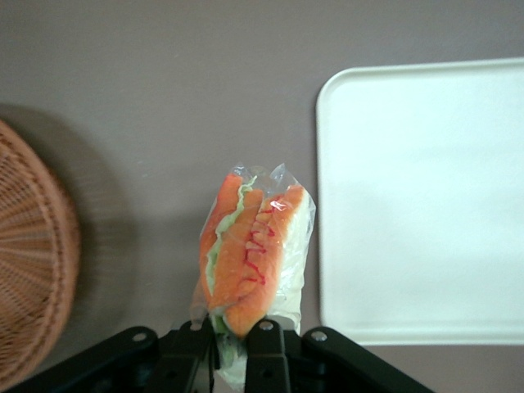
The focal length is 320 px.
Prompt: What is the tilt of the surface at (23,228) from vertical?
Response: about 86°

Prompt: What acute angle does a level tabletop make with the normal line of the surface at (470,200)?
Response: about 89°

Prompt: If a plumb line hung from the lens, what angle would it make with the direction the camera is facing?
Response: about 7°

